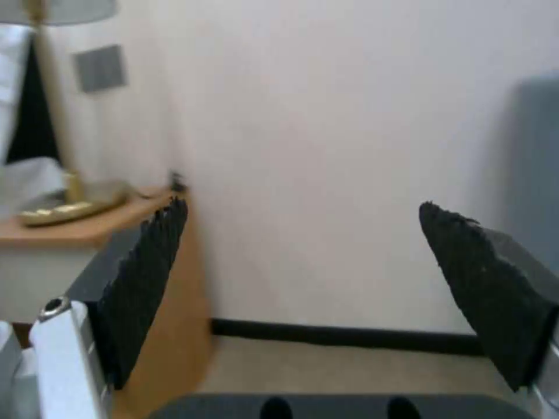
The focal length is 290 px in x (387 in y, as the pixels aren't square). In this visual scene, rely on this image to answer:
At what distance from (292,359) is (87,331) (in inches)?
34.26

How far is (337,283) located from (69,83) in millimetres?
996

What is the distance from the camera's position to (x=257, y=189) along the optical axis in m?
0.851

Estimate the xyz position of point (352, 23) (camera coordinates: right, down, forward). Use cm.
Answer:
(18.2, -35.1, 69.9)

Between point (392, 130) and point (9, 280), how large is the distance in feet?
3.010

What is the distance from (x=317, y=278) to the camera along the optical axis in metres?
0.865

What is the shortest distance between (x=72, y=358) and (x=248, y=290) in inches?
35.03

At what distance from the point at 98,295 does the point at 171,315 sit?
716 mm

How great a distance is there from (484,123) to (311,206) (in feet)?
1.483

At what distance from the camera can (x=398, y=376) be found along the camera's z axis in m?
0.784

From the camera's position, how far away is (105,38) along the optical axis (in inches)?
34.12

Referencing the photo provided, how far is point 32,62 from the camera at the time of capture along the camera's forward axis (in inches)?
35.03

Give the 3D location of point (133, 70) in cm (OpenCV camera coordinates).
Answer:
(-45.6, -32.7, 87.1)

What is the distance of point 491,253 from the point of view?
0.277 ft

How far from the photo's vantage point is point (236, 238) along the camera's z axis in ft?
2.960

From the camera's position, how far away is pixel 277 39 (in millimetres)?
752

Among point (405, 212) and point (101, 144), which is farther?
point (101, 144)

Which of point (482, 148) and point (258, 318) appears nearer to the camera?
point (482, 148)

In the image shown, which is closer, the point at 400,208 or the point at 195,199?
the point at 400,208

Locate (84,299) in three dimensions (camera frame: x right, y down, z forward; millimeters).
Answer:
(-50, 17, 72)

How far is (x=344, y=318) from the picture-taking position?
87.3 cm
